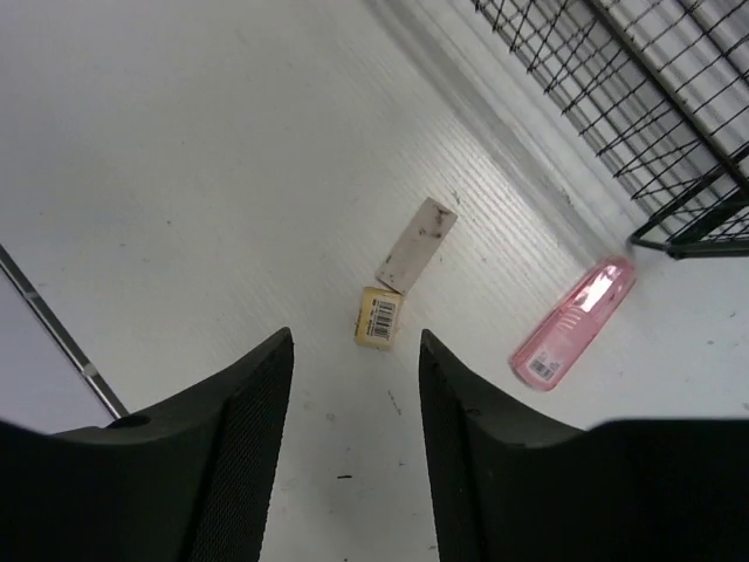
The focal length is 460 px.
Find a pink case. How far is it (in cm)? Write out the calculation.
Location: (544, 357)
Edges: (524, 381), (629, 262)
Size in pixels = sqrt((629 - 524)^2 + (381 - 262)^2) = 159 px
Physical size ≈ 8.7 cm
Distance = focal length * physical size / size in pixels = 460 * 8.7 / 159 = 25.2 cm
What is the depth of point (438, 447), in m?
0.104
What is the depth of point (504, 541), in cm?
6.1
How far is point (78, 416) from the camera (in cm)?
29.9
